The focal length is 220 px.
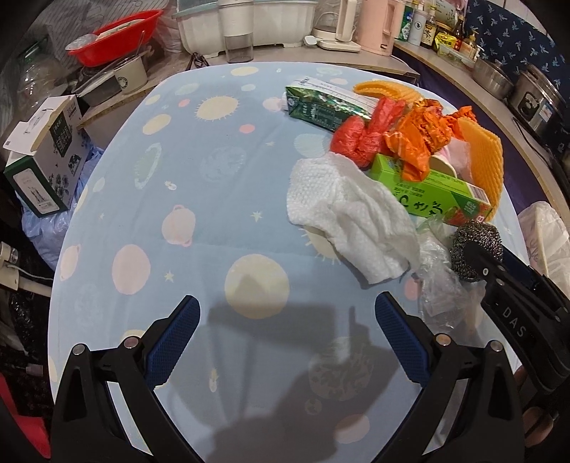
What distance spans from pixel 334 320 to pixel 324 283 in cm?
2.9

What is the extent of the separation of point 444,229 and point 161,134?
1.163 feet

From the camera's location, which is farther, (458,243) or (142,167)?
(142,167)

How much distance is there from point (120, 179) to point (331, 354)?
289 mm

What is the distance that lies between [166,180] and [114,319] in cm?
15.0

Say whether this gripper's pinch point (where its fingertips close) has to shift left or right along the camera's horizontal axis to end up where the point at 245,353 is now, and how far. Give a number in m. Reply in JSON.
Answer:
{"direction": "left", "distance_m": 0.028}

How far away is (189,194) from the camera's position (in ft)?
0.645

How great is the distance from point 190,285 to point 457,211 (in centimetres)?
25.9

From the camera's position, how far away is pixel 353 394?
12.4 cm

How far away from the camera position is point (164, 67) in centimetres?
45.2

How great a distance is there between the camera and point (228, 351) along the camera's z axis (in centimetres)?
13.8

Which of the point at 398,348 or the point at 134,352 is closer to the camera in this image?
the point at 134,352

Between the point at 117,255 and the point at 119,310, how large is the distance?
0.054 m

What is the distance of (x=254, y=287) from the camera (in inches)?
6.32

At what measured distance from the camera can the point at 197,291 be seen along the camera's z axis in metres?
0.157

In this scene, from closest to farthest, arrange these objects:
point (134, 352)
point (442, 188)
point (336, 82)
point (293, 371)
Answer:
1. point (134, 352)
2. point (293, 371)
3. point (442, 188)
4. point (336, 82)

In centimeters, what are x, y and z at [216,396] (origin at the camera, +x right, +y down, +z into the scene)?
(-5.1, 12.1, 12.1)

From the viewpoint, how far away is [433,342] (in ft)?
0.202

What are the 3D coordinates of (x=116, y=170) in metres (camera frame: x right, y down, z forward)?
(-0.220, -0.079, 0.214)

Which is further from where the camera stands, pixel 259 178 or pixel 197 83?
pixel 197 83

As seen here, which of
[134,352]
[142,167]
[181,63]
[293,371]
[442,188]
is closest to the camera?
[134,352]

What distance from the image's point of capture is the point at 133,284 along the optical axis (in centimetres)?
15.5

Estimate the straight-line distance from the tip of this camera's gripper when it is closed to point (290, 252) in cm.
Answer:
4.7

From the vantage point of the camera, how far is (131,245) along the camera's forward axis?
0.170 metres

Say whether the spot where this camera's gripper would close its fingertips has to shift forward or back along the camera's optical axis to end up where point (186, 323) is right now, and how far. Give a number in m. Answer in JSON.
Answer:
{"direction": "back", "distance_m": 0.040}

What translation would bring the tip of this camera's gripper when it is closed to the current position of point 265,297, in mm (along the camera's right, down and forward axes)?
(-15, 14, 27)

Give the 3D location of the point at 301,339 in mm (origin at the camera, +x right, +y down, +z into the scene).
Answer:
(11, 78, 145)
